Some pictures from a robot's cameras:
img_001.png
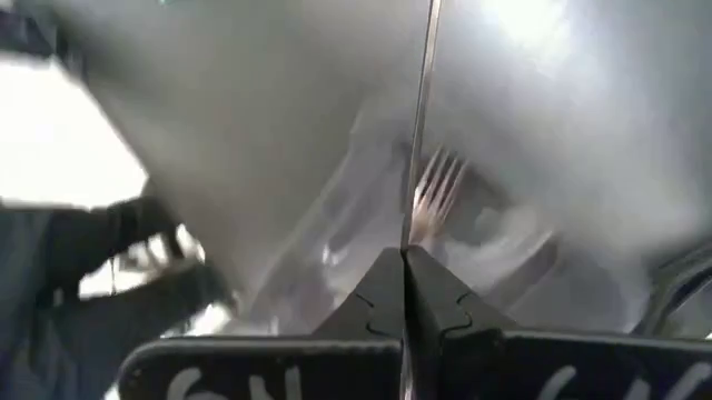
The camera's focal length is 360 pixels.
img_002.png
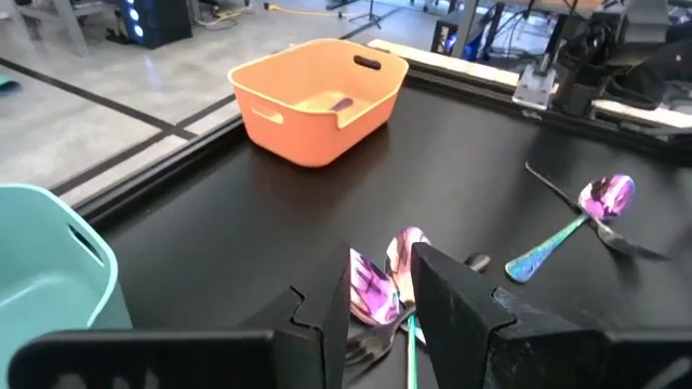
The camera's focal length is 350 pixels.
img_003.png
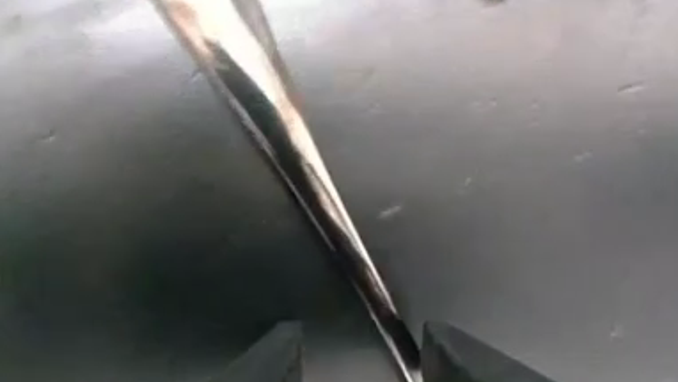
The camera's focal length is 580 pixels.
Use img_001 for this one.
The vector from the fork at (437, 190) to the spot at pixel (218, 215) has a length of 0.18 m.
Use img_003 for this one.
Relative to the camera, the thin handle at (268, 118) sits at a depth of 0.10 m.
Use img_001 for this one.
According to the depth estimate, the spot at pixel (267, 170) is 0.27 m from the camera.
